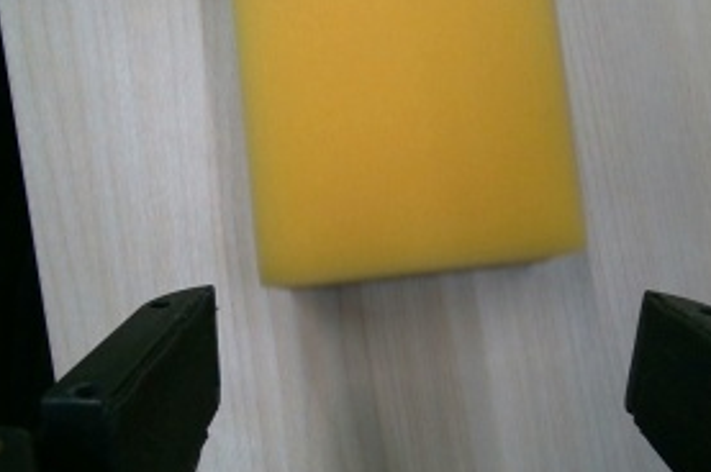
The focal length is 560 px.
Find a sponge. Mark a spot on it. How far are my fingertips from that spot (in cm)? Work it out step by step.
Where the fingertips would meet: pixel (412, 319), depth ~ 11.2 cm
Sponge: pixel (409, 114), depth ~ 11.7 cm
Forward = object depth - fingertip depth = 11.7 - 11.2 = 0.5 cm
Right of the fingertips ~ 0.0 cm
Down from the fingertips ~ -4.3 cm
Straight-line distance = sqrt(forward**2 + right**2 + down**2) = sqrt(0.5**2 + 0.0**2 + (-4.3)**2) = 4.3 cm
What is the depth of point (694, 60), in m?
0.15
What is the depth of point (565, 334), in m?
0.15
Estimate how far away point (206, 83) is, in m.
0.15
